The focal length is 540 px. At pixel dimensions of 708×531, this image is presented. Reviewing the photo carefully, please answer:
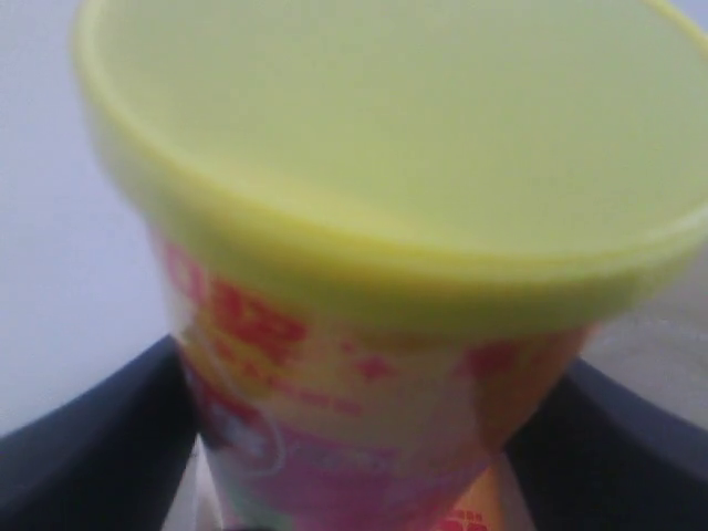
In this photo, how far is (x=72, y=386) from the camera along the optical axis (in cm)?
34.4

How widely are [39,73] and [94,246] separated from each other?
94 millimetres

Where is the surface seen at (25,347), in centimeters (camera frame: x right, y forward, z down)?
(-18.7, 31.7, 6.1)

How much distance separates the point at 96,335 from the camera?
324mm

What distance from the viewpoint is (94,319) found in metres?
0.32

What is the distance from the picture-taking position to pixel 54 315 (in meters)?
0.31

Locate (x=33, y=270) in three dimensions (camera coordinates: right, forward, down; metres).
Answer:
(-0.166, 0.287, 0.015)

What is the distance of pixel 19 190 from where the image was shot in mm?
258

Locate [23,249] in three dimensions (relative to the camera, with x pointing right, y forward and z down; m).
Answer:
(-0.166, 0.279, 0.004)

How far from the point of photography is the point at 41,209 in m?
0.27

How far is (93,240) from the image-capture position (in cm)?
28.5

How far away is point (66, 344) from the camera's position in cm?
32.3

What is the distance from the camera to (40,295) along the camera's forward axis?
0.30m
